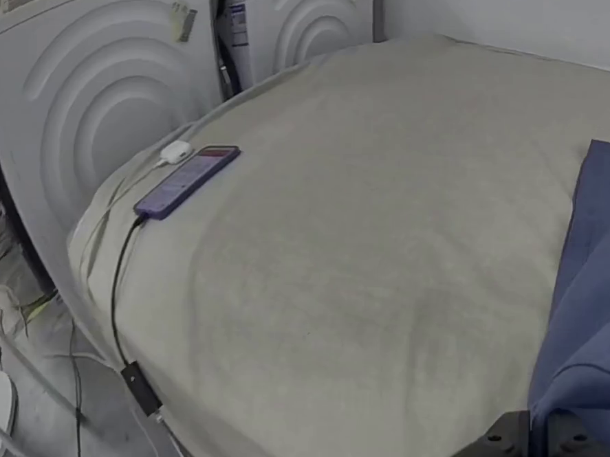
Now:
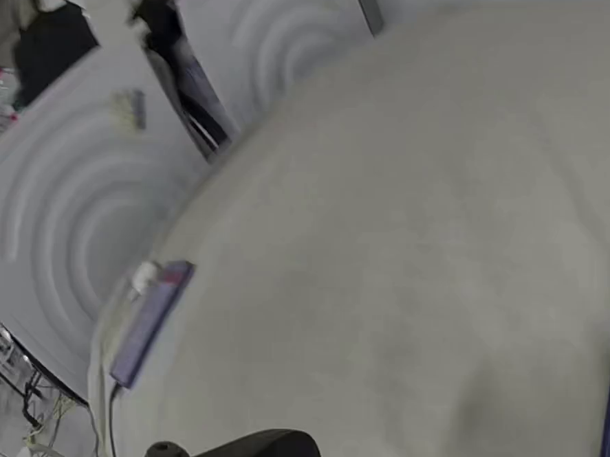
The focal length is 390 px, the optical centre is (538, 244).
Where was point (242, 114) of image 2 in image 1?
[262, 67]
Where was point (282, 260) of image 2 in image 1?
[337, 161]
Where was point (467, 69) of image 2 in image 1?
[475, 87]
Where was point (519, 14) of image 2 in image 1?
[511, 61]
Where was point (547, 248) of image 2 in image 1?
[543, 181]
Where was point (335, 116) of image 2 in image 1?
[364, 90]
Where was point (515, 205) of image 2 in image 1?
[522, 160]
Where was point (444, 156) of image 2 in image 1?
[469, 130]
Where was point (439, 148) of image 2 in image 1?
[464, 125]
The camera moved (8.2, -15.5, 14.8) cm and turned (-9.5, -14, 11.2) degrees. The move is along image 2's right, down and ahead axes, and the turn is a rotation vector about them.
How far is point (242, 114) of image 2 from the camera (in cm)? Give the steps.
Match in image 1: (262, 67)
Lens distortion: too large to triangulate
Estimated depth ~ 69.2 cm
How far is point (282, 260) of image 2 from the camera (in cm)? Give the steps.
Match in image 1: (337, 161)
Lens distortion: too large to triangulate
Estimated depth ~ 32.3 cm
